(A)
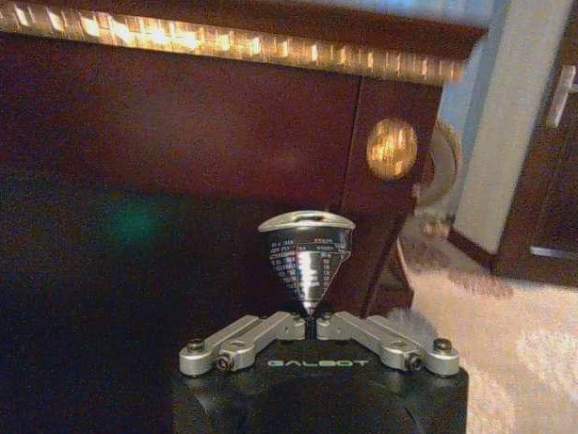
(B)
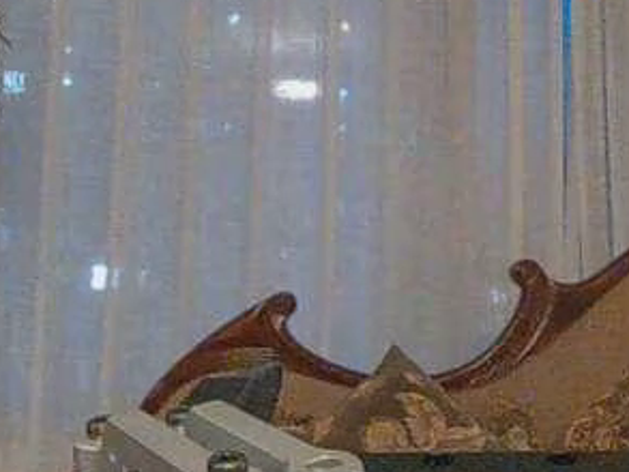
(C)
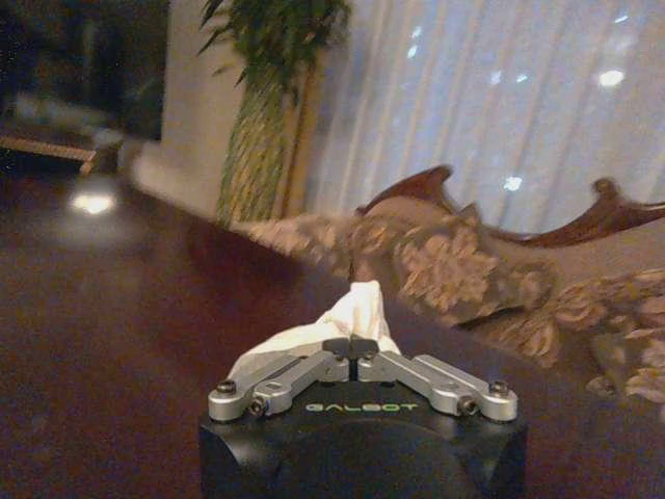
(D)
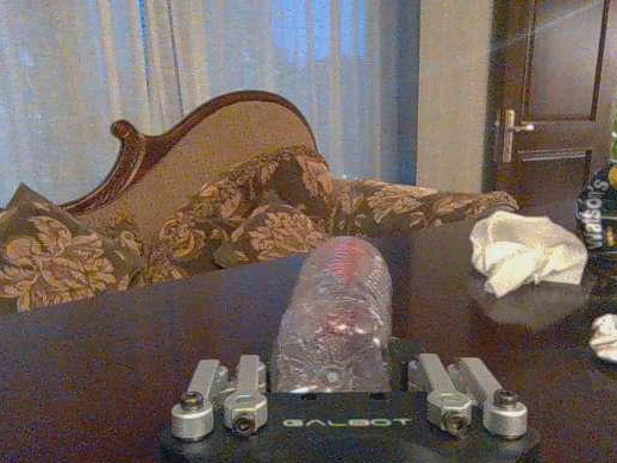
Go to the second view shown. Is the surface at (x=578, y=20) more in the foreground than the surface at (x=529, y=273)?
no
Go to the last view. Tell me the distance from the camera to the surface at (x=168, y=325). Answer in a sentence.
The distance from the camera to the surface at (x=168, y=325) is 0.36 metres.
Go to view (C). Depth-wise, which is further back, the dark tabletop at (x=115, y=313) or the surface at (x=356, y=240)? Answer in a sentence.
Of the dark tabletop at (x=115, y=313) and the surface at (x=356, y=240), the more distant from the viewpoint is the surface at (x=356, y=240).
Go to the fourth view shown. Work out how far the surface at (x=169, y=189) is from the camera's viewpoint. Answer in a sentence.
The distance between the lens and the surface at (x=169, y=189) is 1.66 metres.
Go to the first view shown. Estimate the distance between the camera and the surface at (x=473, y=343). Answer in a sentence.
The surface at (x=473, y=343) is at a depth of 1.30 metres.
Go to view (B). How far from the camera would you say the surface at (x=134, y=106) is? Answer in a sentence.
The camera is separated from the surface at (x=134, y=106) by 2.54 metres.
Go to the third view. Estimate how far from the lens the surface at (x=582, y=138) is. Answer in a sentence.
The distance from the camera to the surface at (x=582, y=138) is 1.91 metres.
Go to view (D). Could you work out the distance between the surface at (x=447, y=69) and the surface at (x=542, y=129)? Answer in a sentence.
The estimated distance from the surface at (x=542, y=129) to the surface at (x=447, y=69) is 0.56 metres.
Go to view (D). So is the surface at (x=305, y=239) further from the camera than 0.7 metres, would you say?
yes
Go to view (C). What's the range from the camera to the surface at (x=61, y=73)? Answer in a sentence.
The photo places the surface at (x=61, y=73) at a depth of 1.99 metres.
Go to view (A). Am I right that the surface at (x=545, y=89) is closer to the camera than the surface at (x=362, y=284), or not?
no
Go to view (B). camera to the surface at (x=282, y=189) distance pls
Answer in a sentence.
The estimated depth of the surface at (x=282, y=189) from the camera is 2.56 metres.
